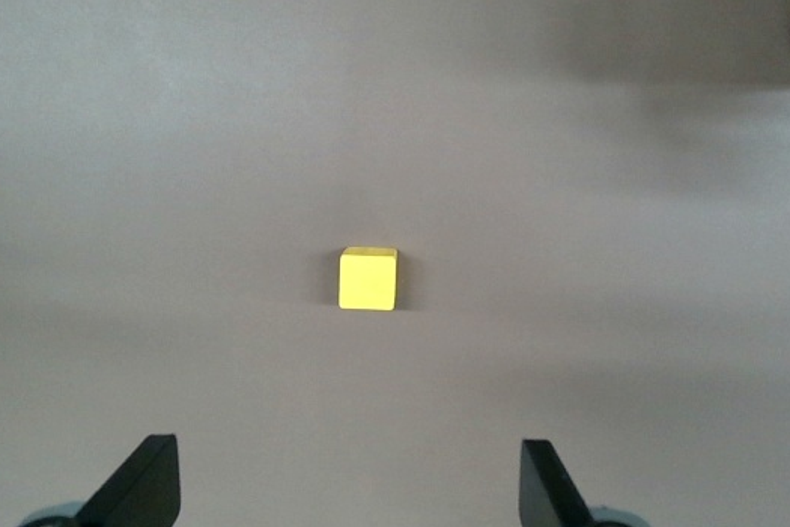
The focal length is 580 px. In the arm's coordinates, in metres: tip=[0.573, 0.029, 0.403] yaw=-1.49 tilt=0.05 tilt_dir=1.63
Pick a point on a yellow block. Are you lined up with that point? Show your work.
Yellow block: pixel (367, 280)
Spot straight below the gripper: (396, 263)
Error right in the image: about -0.025 m
Error up in the image: about -0.015 m
Image right, in the arm's axes = (cos(yaw), sin(yaw)) = (cos(-1.49), sin(-1.49)) = (0.081, -0.997)
Image up, in the arm's axes = (-sin(yaw), cos(yaw)) = (0.997, 0.081)
Move = error right * image right + error up * image up = -0.025 * (0.081, -0.997) + (-0.015) * (0.997, 0.081) = (-0.017, 0.024) m
Goal = tip + move = (0.573, 0.029) + (-0.017, 0.024) = (0.556, 0.053) m
Distance to move = sqrt((-0.017)^2 + 0.024^2) = 0.029 m
Lined up (within 0.02 m)? 0.029 >= 0.02, so no
